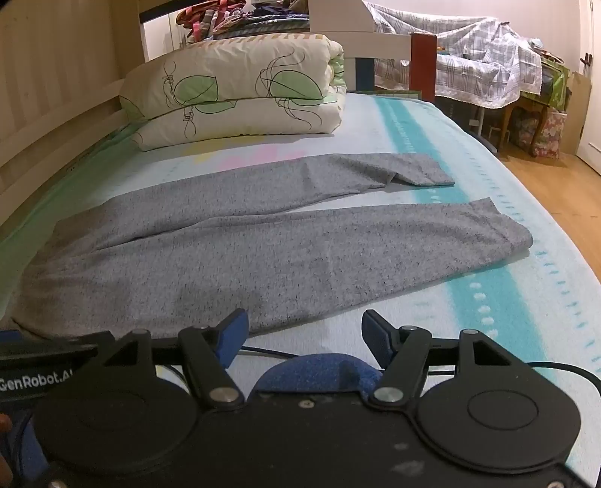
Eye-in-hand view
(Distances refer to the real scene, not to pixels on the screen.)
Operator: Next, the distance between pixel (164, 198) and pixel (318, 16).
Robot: about 94.8 cm
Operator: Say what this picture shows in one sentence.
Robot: A pair of grey trousers lies spread out on a bed, seen from behind a black gripper with blue-tipped jaws.
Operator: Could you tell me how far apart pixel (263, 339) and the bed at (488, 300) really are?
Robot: about 28.8 cm
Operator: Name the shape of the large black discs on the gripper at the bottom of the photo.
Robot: Round
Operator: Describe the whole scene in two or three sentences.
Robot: Grey trousers are laid flat on a bed covered with a pale sheet that has a turquoise stripe, and folded cream bedding with a green leaf pattern sits at the far end. A black gripper with blue tips fills the bottom of the view. In the background there is a pile of folded fabrics, a plaid cloth draped over furniture, and a wooden floor.
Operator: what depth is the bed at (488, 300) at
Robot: about 30.8 cm
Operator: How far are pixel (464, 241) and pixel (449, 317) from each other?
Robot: about 15.4 cm
